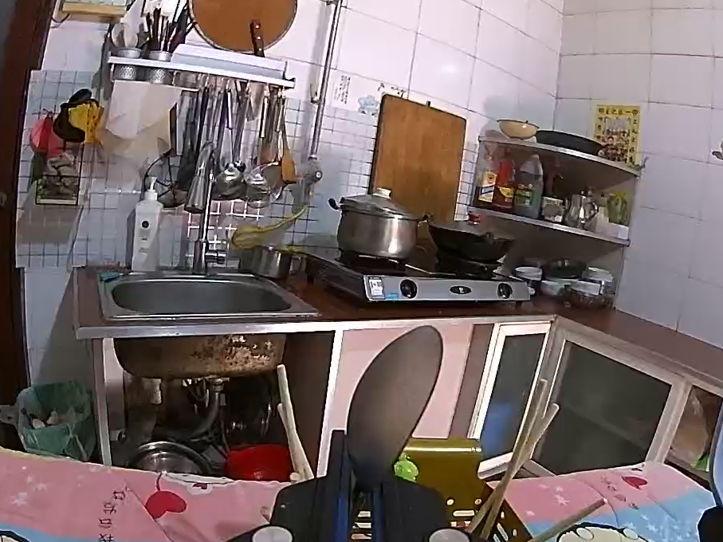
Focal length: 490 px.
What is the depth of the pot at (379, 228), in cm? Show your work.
Actual span ≈ 25.7 cm
Opposite edges: (337, 234), (422, 217)
Apparent span = sqrt((422 - 337)^2 + (234 - 217)^2) = 87 px
Depth = focal length * actual span / apparent span = 490 * 25.7 / 87 = 144.7 cm
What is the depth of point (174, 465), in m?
1.247
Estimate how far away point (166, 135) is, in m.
1.260
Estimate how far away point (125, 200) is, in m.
1.339
